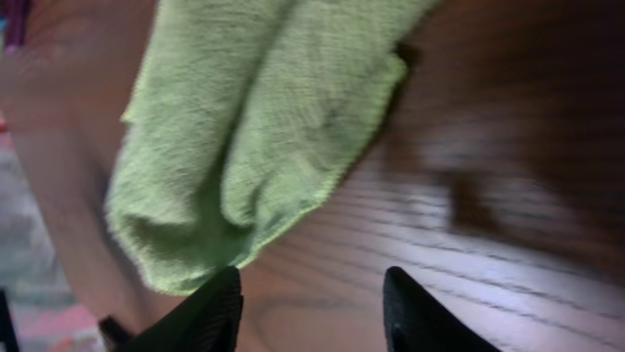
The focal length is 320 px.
| the surface at column 484, row 92 range from camera | 0.08 meters |
| farther from camera (the surface at column 533, row 114 vs the surface at column 86, row 64) | the surface at column 86, row 64 |
| true distance the surface at column 467, row 154 to the surface at column 219, row 216 | 0.12 meters |
| sensor-to-surface at column 88, row 67 distance | 0.26 meters |
| viewer distance to the surface at column 467, row 154 | 0.09 meters |
| viewer distance to the surface at column 219, row 216 | 0.16 meters |
| viewer distance to the surface at column 168, row 199 | 0.13 meters |
